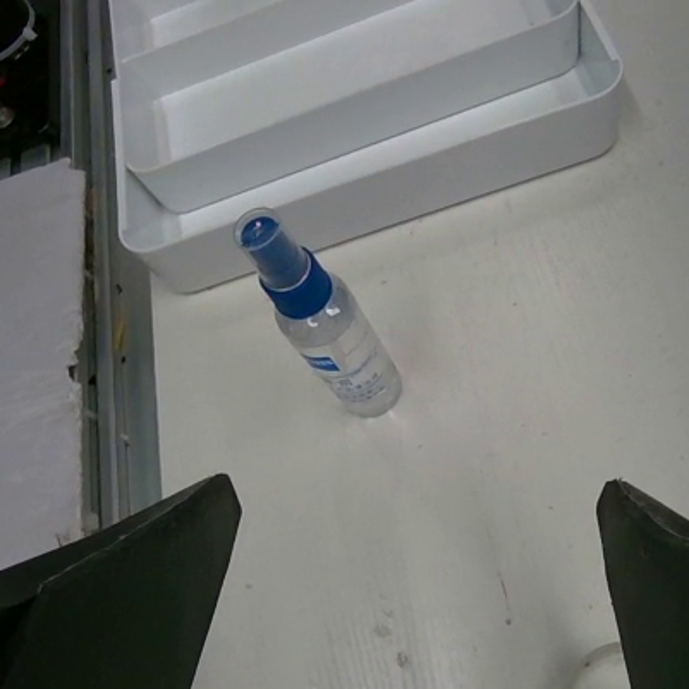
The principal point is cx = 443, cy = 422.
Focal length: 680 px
Identify the small blue-capped spray bottle and give its position relative to the camera as x, y, z in centimeters, using the axes x right, y down, z forward.
(-4.4, -4.0, 25.3)
